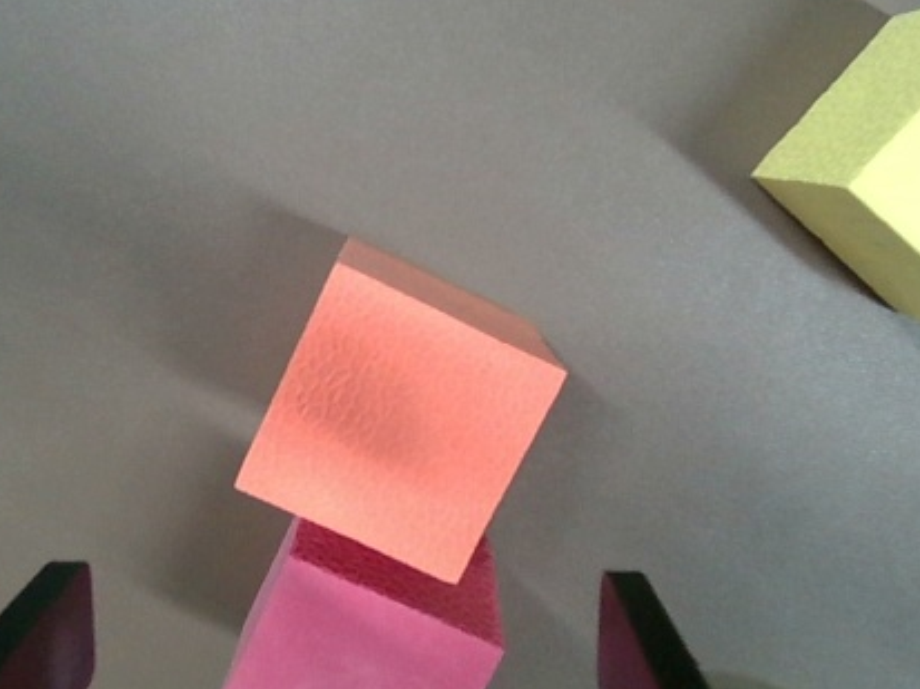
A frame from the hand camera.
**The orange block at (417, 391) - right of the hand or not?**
yes

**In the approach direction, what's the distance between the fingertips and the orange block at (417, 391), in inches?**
1.6 in.

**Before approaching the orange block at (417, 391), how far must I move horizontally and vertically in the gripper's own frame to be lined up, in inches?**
Shift 0.6 in right and 1.4 in up.

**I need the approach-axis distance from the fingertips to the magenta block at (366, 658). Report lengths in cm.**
4.9 cm more.

